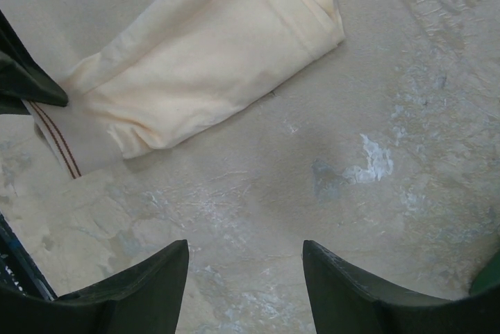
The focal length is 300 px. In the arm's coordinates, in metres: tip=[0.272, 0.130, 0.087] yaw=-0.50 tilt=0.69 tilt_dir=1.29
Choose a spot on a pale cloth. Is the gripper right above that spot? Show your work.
Pale cloth: pixel (205, 52)
Going straight down, the gripper lands at: (263, 212)
Error right in the picture ≈ -0.039 m
Error up in the picture ≈ 0.114 m
Picture right, in the arm's axes = (cos(yaw), sin(yaw)) = (cos(-0.50), sin(-0.50)) = (0.878, -0.479)
Picture up, in the arm's axes = (-sin(yaw), cos(yaw)) = (0.479, 0.878)
Move = error right × picture right + error up × picture up = -0.039 × (0.878, -0.479) + 0.114 × (0.479, 0.878) = (0.020, 0.119) m
New position = tip + move = (0.272, 0.130) + (0.020, 0.119) = (0.292, 0.249) m
Length of the move = √(0.020² + 0.119²) = 0.121 m
Lined up (within 0.02 m)? 0.121 ≥ 0.02, so no
